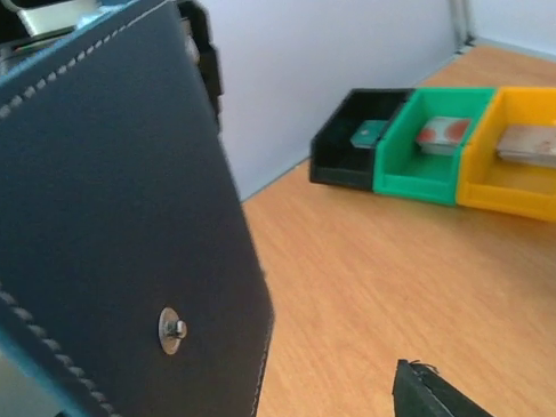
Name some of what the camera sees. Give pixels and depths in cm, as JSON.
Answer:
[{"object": "green bin", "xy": [430, 151], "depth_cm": 69.6}, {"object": "yellow bin", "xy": [530, 157], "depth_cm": 60.1}, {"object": "black bin", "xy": [356, 153], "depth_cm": 78.1}]

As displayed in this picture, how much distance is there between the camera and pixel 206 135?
0.400 feet

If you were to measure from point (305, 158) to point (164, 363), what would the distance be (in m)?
0.837

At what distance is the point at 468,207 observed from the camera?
23.84 inches

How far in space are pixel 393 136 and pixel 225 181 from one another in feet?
1.857

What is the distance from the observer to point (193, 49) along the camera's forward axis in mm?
226

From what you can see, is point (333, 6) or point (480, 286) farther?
point (333, 6)

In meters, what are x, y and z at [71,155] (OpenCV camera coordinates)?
(-0.033, -0.008, 0.071)

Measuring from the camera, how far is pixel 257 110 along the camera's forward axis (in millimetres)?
830

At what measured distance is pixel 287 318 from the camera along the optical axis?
1.956 ft

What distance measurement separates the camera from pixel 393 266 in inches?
23.09

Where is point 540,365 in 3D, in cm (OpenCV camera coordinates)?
(25.7, 15.3, 43.3)

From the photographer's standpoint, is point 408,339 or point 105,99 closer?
point 105,99

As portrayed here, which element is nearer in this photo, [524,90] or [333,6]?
[524,90]

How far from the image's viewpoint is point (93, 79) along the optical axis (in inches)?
3.10

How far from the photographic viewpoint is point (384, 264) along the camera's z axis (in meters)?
0.595

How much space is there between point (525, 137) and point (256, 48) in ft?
1.446

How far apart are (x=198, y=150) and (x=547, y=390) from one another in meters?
0.446
